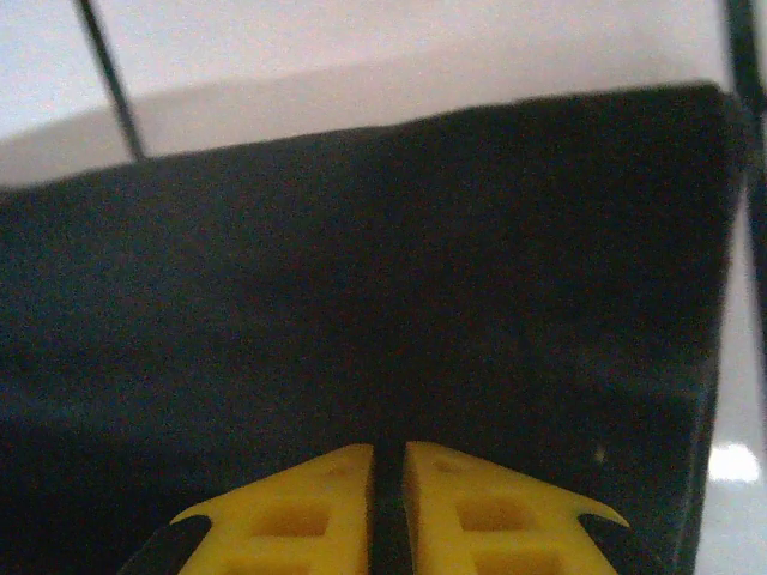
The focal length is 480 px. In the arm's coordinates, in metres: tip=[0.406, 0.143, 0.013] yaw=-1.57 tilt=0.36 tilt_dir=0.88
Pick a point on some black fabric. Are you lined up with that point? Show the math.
Black fabric: pixel (488, 282)
Going straight down, the gripper lands at: (394, 466)
Gap right in the picture ≈ 0.017 m
Gap up in the picture ≈ 0.038 m
Picture right, in the arm's axes = (cos(yaw), sin(yaw)) = (cos(-1.57), sin(-1.57)) = (0.001, -1.000)
Picture up, in the arm's axes = (-sin(yaw), cos(yaw)) = (1.000, 0.001)
Move = gap right × picture right + gap up × picture up = 0.017 × (0.001, -1.000) + 0.038 × (1.000, 0.001) = (0.038, -0.017) m
New position = tip + move = (0.406, 0.143) + (0.038, -0.017) = (0.444, 0.126) m
Distance to move = √(0.038² + (-0.017)²) = 0.042 m
Lined up (within 0.02 m)? 0.042 ≥ 0.02, so no
